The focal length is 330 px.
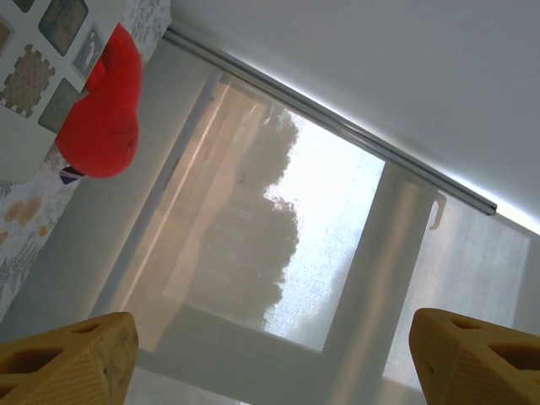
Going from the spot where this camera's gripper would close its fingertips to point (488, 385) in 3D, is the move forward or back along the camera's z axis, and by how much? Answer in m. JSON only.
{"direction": "back", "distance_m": 0.031}

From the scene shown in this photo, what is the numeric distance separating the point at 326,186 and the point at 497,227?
0.56 m

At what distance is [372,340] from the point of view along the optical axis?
2.869 feet

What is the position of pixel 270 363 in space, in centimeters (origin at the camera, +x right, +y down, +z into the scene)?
(1.0, 39.0, 80.3)

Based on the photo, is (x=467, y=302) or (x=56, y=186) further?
(x=467, y=302)

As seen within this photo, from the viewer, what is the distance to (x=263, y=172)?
2.721 ft

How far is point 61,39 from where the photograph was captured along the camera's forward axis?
8.52 inches

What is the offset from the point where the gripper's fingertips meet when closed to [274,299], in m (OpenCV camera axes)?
(0.018, 0.204, 0.723)

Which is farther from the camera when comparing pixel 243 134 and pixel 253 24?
pixel 243 134

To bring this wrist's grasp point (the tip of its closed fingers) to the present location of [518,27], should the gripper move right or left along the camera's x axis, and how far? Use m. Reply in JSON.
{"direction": "right", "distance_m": 0.350}

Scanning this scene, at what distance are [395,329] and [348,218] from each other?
1.085ft

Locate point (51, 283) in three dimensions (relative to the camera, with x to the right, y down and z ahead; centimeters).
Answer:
(-44.9, 16.9, 68.6)

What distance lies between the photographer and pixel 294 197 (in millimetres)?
843

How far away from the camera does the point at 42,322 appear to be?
0.68 meters

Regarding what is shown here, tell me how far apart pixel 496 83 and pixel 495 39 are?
0.10 m

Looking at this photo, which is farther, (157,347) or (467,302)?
(467,302)

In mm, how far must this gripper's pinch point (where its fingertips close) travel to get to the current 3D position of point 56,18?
227

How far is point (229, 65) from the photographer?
2.467 ft

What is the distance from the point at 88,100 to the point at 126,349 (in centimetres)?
41.8

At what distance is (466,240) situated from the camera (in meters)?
0.96

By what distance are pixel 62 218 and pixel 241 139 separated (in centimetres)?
43.7

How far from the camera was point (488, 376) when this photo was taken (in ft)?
0.20

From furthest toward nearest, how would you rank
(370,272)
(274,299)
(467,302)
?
(467,302) → (370,272) → (274,299)

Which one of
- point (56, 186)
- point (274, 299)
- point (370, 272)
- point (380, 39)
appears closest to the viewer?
point (56, 186)

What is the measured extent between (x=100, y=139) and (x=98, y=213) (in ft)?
1.15

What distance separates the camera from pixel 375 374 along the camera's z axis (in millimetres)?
869

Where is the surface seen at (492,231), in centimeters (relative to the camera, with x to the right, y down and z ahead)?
(67.5, 8.6, 98.2)
